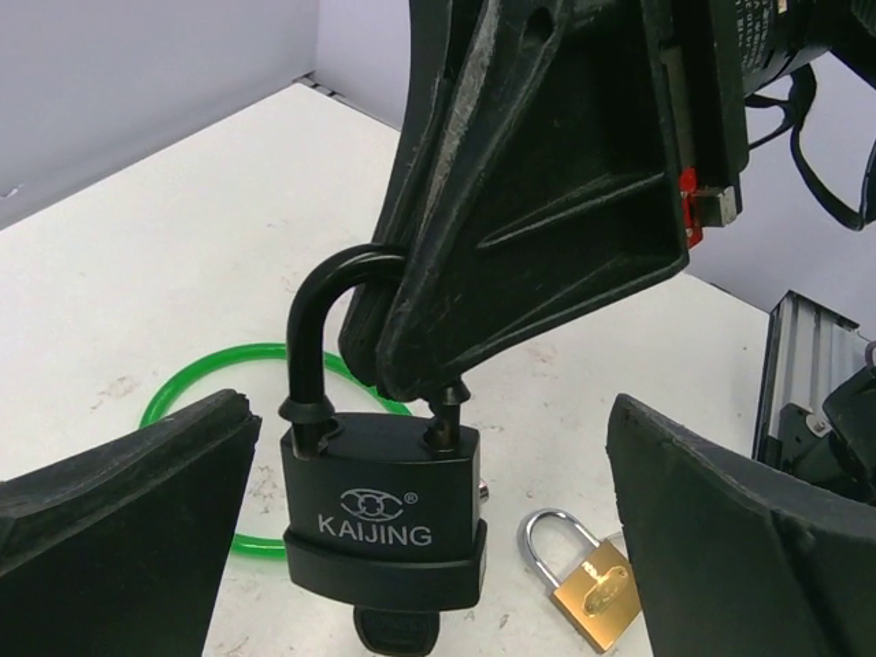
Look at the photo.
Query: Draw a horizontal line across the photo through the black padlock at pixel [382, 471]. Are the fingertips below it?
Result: no
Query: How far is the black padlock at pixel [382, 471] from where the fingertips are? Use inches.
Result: 0.8
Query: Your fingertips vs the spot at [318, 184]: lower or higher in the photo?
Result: lower
